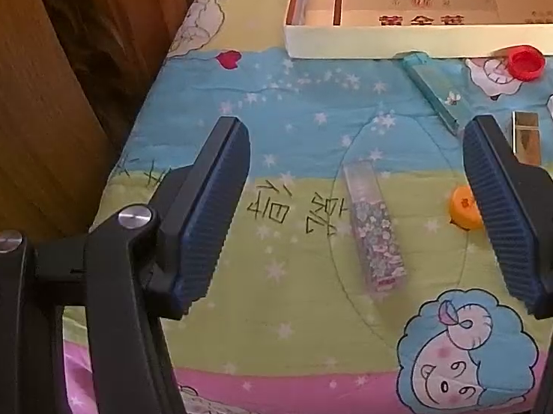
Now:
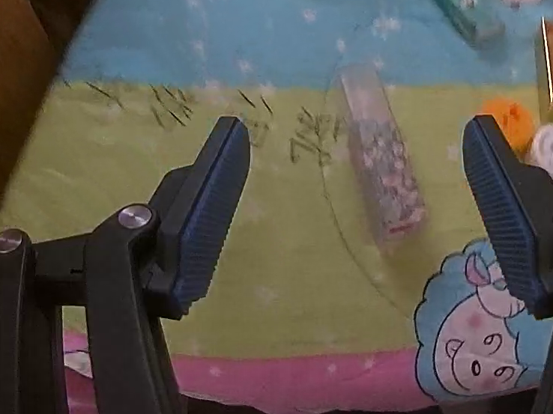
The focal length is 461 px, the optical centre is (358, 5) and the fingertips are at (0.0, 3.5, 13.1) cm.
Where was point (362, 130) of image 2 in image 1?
[358, 210]
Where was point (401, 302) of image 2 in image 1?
[387, 336]
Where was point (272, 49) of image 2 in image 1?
[291, 147]
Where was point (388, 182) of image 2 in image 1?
[377, 249]
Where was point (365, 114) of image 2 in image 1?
[361, 198]
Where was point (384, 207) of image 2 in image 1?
[373, 266]
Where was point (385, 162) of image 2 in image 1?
[375, 234]
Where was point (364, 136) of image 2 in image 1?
[360, 215]
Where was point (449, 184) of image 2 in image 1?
[426, 250]
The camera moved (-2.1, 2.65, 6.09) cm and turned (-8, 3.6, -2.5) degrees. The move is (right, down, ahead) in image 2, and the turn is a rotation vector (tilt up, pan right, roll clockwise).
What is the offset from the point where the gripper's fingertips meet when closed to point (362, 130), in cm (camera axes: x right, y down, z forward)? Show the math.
Same point in image 1: (358, 210)
Lens distortion: significant, but it mostly cancels in the depth
With the camera's turn undone = (358, 210) rotated by (8, -3.6, 2.5) degrees = (323, 137)
Parallax in x = 323 - 362 = -39 px
Pixels from centre = 323 - 358 = -35 px
Depth = (focal length * move right - pixels from centre * move ahead) / parallax = (461 * (-2.1) - (-35) * 6.09) / (-39) = (-968.1 - (-213.15)) / (-39) = -754.95 / (-39) = 19.4 cm
Right of the camera = (x - centre x) * depth / focal length = (362 - 358) * 19.4 / 461 = 0.2 cm
Down from the camera = (y - centre y) * depth / focal length = (130 - 5) * 19.4 / 461 = 5.3 cm
Offset = (right, down, depth) - fingertips = (0.2, 5.3, 19.4) - (0.0, 3.5, 13.1) = (0.2, 1.8, 6.3) cm
Would closing now pinch that exact spot? no
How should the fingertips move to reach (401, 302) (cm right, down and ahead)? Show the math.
Same point in image 1: (387, 336)
Lens distortion: significant, but it mostly cancels in the depth
With the camera's turn undone = (387, 336) rotated by (8, -3.6, 2.5) degrees = (345, 247)
Parallax in x = 345 - 401 = -56 px
Pixels from centre = 345 - 358 = -13 px
Depth = (focal length * move right - pixels from centre * move ahead) / parallax = (461 * (-2.1) - (-13) * 6.09) / (-56) = (-968.1 - (-79.17)) / (-56) = -888.93 / (-56) = 15.9 cm
Right of the camera: about 1.7 cm
Down from the camera: about 12.1 cm
Offset = (right, down, depth) - fingertips = (1.7, 12.1, 15.9) - (0.0, 3.5, 13.1) = (1.7, 8.6, 2.8) cm
Would closing now pinch that exact spot? no
